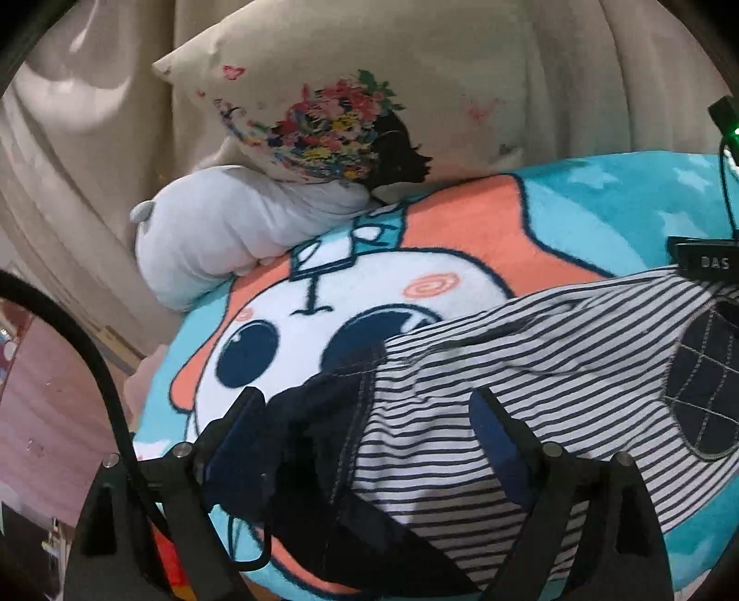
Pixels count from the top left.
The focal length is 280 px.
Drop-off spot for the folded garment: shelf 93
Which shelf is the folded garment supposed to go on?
The folded garment should go on shelf 93.
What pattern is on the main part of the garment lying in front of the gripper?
Dark and white stripes
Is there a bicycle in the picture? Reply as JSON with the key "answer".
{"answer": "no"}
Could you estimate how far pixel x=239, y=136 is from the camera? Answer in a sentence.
The camera is 25.6 centimeters from pixel x=239, y=136.
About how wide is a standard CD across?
About 12 centimetres
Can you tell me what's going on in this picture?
A black two-fingered gripper is positioned over a piece of clothing spread on a colourful cartoon blanket, with a pillow and a soft plush behind it.
